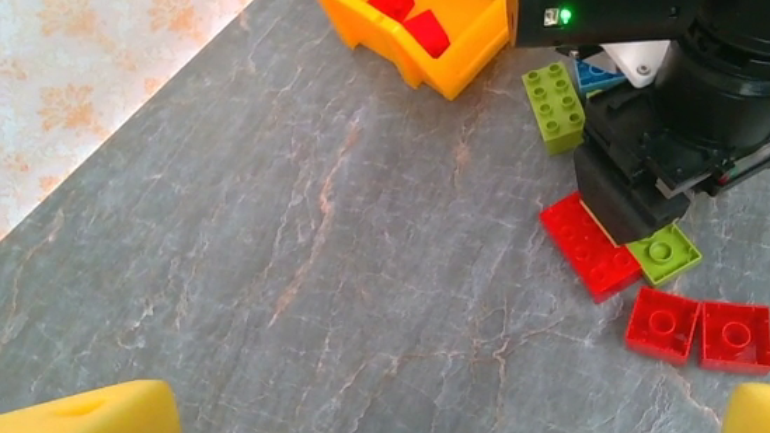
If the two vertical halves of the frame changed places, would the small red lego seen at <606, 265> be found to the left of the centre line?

yes

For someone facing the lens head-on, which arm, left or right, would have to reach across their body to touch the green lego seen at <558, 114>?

right

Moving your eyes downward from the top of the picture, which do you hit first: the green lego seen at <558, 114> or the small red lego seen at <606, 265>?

the green lego

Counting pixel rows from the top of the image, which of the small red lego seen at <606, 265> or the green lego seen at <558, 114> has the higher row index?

the small red lego

